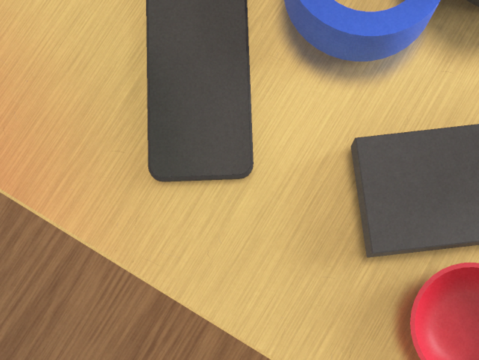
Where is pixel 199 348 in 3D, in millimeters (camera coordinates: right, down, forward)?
(-58, 243, 1164)

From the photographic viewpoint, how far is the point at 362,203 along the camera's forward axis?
0.53 metres

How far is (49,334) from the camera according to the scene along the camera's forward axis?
3.841 ft

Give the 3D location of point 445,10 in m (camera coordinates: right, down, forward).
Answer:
(0.147, -0.121, 0.576)

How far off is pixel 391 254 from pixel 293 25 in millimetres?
176

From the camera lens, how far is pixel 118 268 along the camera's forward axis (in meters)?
1.19

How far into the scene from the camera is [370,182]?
1.728 feet

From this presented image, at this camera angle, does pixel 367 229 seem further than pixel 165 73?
No

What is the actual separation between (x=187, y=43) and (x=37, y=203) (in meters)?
0.15

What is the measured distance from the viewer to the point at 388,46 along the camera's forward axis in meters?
0.55

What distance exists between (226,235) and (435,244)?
0.14 meters

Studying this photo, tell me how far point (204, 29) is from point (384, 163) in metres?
0.16

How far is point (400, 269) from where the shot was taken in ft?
1.77

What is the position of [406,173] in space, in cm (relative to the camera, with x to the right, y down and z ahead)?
(10.9, -0.4, 52.7)

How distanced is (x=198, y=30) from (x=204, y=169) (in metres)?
0.10

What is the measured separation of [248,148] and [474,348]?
0.650ft

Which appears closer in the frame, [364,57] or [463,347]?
[463,347]

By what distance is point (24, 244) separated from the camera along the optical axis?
1.20m

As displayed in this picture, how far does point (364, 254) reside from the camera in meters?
0.54

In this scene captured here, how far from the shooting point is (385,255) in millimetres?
539

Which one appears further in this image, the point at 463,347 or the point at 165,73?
the point at 165,73
